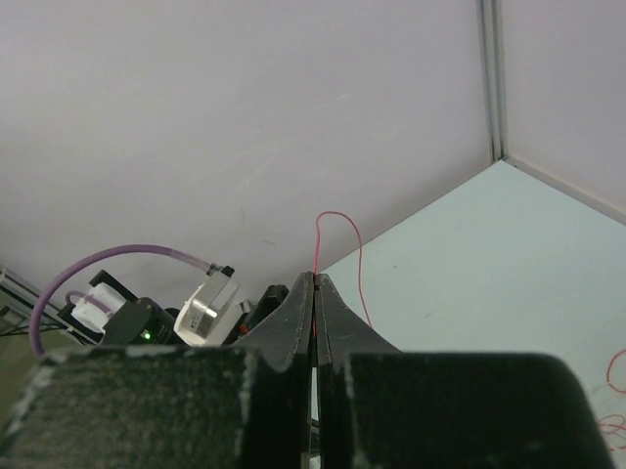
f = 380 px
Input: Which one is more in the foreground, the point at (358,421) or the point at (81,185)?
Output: The point at (358,421)
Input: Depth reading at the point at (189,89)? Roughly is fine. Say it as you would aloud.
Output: Sixty-three centimetres
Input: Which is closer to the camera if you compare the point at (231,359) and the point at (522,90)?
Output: The point at (231,359)
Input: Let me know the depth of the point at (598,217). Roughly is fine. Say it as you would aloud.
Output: Seventy-three centimetres
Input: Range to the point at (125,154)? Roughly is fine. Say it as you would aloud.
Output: Sixty-five centimetres
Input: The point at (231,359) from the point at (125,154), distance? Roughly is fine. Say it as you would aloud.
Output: Seventy-one centimetres
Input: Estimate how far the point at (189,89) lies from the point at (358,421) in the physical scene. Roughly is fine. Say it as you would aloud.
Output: Sixty-eight centimetres
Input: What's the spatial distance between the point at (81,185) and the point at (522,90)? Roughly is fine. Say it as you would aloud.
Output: Eighty-seven centimetres
